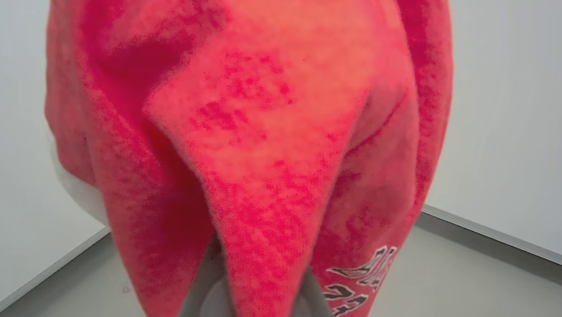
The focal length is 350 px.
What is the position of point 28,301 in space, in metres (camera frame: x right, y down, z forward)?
(-0.444, 0.252, 0.557)

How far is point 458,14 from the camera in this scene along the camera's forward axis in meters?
0.508

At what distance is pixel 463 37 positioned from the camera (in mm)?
518

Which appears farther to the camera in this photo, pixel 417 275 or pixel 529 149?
pixel 417 275

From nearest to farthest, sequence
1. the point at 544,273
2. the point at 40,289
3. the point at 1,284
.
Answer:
the point at 1,284
the point at 40,289
the point at 544,273

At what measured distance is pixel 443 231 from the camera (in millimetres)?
690

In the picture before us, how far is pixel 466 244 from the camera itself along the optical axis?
69.8 cm

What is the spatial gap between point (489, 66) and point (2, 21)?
0.628m

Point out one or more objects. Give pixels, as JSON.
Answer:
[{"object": "clothing", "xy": [259, 262]}]

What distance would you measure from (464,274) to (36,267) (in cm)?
73.8

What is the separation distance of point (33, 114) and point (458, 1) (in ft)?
1.947

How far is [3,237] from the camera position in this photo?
46.0 cm

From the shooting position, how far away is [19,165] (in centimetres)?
45.0

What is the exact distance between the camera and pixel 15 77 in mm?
413

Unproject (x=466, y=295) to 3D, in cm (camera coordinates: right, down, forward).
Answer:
(31.5, 23.4, 61.8)

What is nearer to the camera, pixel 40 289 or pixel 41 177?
pixel 41 177

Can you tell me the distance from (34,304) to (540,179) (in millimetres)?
841

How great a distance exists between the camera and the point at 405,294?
0.613m
